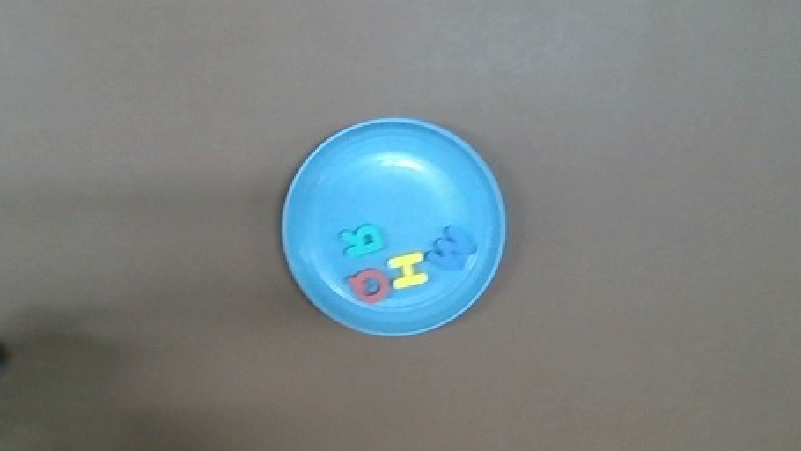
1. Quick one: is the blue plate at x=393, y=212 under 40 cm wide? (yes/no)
Yes
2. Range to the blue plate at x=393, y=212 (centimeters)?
62.2
